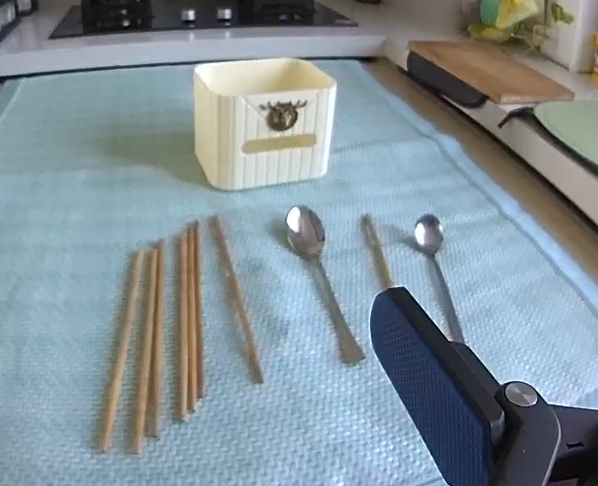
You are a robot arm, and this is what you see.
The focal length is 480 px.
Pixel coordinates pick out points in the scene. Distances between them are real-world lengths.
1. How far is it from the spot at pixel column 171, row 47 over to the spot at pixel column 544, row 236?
~0.791 meters
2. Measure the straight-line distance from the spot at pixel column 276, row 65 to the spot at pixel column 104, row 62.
~0.470 meters
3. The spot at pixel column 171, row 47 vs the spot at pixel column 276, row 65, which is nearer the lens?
the spot at pixel column 276, row 65
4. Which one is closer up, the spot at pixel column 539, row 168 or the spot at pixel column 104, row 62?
the spot at pixel column 539, row 168
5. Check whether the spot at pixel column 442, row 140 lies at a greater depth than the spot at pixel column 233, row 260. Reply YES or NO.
YES
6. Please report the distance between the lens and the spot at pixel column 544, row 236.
~0.564 meters
